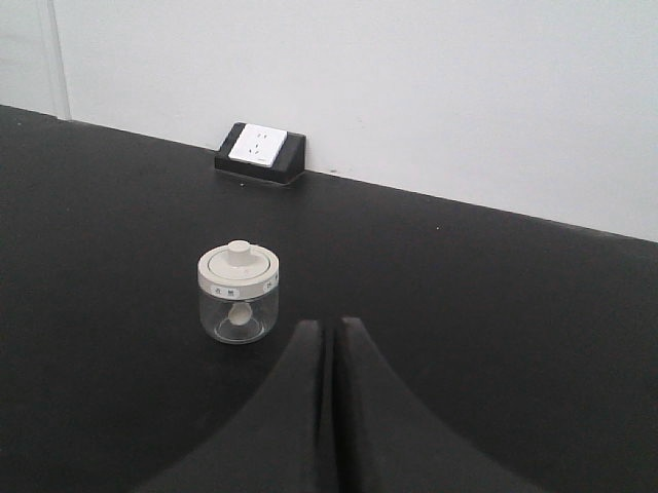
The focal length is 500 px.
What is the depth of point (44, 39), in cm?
105.5
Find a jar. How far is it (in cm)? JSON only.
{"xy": [239, 271], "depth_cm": 48.6}
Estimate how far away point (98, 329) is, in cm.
52.3
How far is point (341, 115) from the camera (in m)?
0.903
